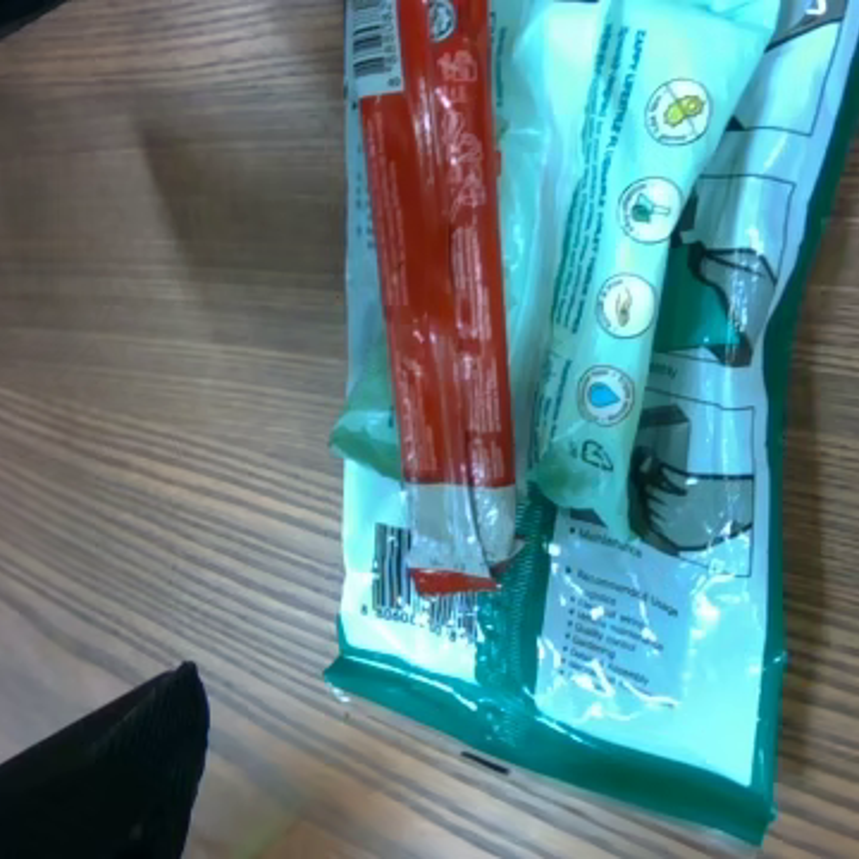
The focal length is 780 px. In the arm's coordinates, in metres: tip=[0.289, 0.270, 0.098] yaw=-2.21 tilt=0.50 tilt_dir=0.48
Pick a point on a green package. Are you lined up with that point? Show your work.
Green package: at (592, 671)
Spot straight below the gripper: (722, 512)
Gap right in the picture ≈ -0.033 m
Gap up in the picture ≈ -0.051 m
Picture right, in the arm's axes = (cos(yaw), sin(yaw)) = (cos(-2.21), sin(-2.21)) = (-0.597, -0.803)
Picture up, in the arm's axes = (-sin(yaw), cos(yaw)) = (0.803, -0.597)
Move = gap right × picture right + gap up × picture up = -0.033 × (-0.597, -0.803) + (-0.051) × (0.803, -0.597) = (-0.021, 0.057) m
Goal = tip + move = (0.289, 0.270) + (-0.021, 0.057) = (0.268, 0.327) m
Length of the move = √((-0.021)² + 0.057²) = 0.061 m
Lined up (within 0.02 m)? 0.061 ≥ 0.02, so no
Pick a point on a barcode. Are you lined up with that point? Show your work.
Barcode: at (435, 612)
Spot straight below the gripper: (722, 512)
Gap right in the picture ≈ -0.085 m
Gap up in the picture ≈ -0.047 m
Picture right, in the arm's axes = (cos(yaw), sin(yaw)) = (cos(-2.21), sin(-2.21)) = (-0.597, -0.803)
Picture up, in the arm's axes = (-sin(yaw), cos(yaw)) = (0.803, -0.597)
Move = gap right × picture right + gap up × picture up = -0.085 × (-0.597, -0.803) + (-0.047) × (0.803, -0.597) = (0.013, 0.096) m
Goal = tip + move = (0.289, 0.270) + (0.013, 0.096) = (0.302, 0.366) m
Length of the move = √(0.013² + 0.096²) = 0.097 m
Lined up (within 0.02 m)? 0.097 ≥ 0.02, so no
